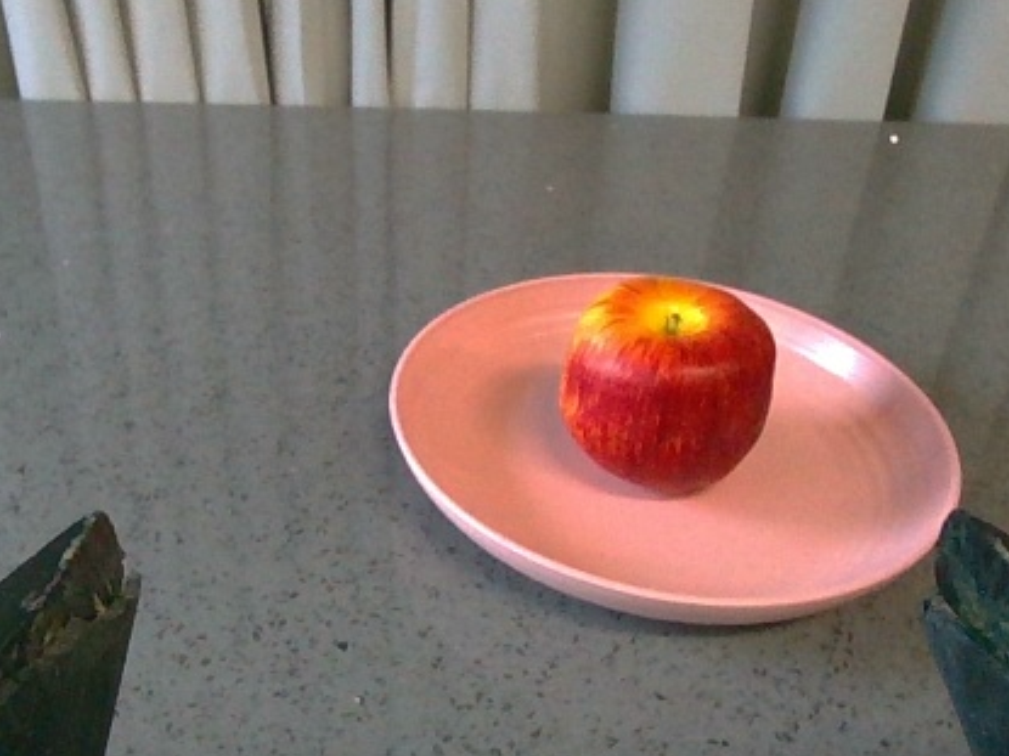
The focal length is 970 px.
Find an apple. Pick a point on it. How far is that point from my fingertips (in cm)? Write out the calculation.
Where the fingertips would meet: pixel (509, 527), depth ≈ 10.2 cm
Apple: pixel (672, 358), depth ≈ 30.4 cm
Ahead = object depth − fingertip depth = 30.4 − 10.2 = 20.2 cm
Right of the fingertips ≈ 6.9 cm
Down from the fingertips ≈ -1.0 cm
Total distance = √(ahead² + right² + down²) = √(20.2² + 6.9² + (-1.0)²) = 21.4 cm
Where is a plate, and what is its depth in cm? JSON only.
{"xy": [840, 501], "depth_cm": 32.9}
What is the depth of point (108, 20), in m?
0.70
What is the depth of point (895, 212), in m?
0.57
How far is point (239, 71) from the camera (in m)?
0.72
